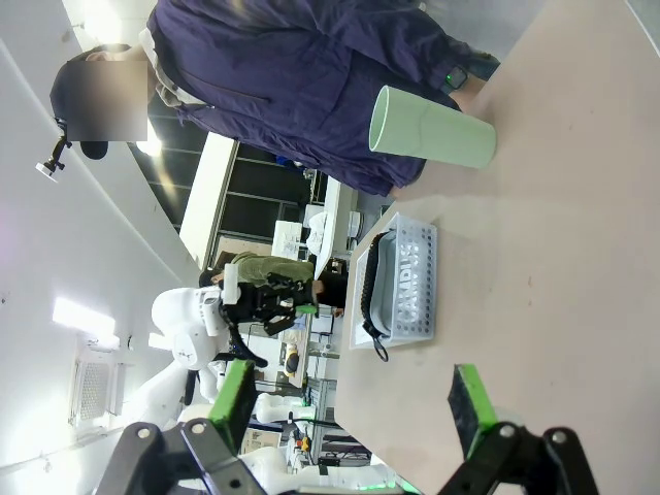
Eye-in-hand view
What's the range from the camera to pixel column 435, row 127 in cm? 40.7 centimeters
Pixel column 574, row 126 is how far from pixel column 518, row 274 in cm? 17.4 centimeters
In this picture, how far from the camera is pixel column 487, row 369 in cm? 41.3 centimeters
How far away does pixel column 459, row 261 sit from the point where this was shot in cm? 53.7 centimeters
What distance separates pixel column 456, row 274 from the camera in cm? 54.6 centimeters
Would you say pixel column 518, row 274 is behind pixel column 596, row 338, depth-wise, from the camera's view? Yes
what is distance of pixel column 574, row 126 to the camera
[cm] 29.1 centimeters
